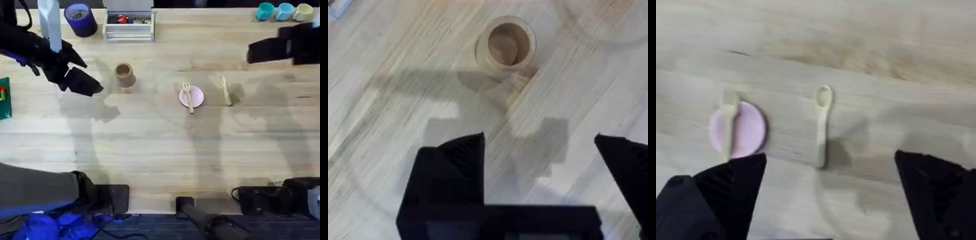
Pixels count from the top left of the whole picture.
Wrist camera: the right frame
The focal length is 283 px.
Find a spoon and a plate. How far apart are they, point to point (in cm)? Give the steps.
Spoon: pixel (822, 123), depth: about 37.8 cm
Plate: pixel (738, 128), depth: about 39.5 cm
Difference across the image: about 11.8 cm
Depth difference = 39.5 - 37.8 = 1.7 cm
Distance = sqrt(difference across the image^2 + depth difference^2) = sqrt(11.8^2 + 1.7^2) = 11.9 cm
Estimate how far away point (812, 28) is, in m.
0.386
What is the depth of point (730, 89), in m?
0.403
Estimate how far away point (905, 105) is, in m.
0.366
